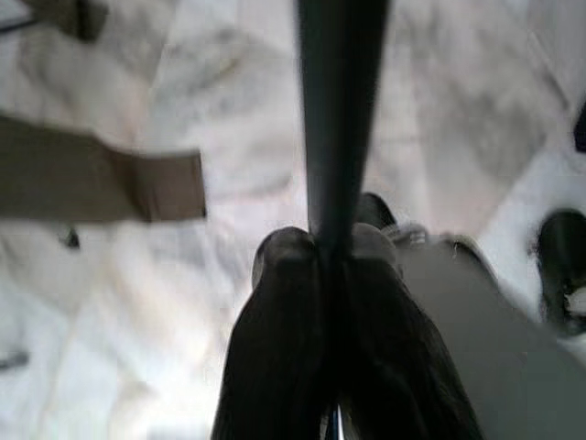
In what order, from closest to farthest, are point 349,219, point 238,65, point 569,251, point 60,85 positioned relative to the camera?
point 349,219, point 569,251, point 238,65, point 60,85

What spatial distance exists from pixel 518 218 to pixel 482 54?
26.8 cm

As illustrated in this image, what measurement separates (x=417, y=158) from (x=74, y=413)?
2.830 feet

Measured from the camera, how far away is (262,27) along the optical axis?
2.099ft

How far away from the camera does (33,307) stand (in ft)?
2.580

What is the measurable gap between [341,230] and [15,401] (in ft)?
3.440

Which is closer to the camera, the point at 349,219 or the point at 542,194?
the point at 349,219

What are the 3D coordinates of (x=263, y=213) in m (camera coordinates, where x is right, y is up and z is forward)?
(-0.060, 0.011, 0.654)

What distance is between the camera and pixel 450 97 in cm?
59.1

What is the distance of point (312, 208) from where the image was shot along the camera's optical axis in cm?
7.9

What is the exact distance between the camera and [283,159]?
0.642 metres

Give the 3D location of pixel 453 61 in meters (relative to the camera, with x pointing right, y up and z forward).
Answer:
(0.253, 0.253, 0.588)

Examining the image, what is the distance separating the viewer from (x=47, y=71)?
0.786 metres

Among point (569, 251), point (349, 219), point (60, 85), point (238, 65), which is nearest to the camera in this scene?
point (349, 219)

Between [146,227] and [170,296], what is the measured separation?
139mm

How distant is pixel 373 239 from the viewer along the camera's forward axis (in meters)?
0.079

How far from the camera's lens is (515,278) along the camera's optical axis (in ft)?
1.931

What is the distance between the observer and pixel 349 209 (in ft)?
0.245

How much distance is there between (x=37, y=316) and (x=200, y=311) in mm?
393

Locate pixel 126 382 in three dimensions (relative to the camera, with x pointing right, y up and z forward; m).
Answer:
(-0.343, -0.330, 0.735)

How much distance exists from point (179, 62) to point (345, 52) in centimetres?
68.8

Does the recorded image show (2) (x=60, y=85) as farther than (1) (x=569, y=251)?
Yes

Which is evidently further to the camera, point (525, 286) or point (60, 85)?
point (60, 85)
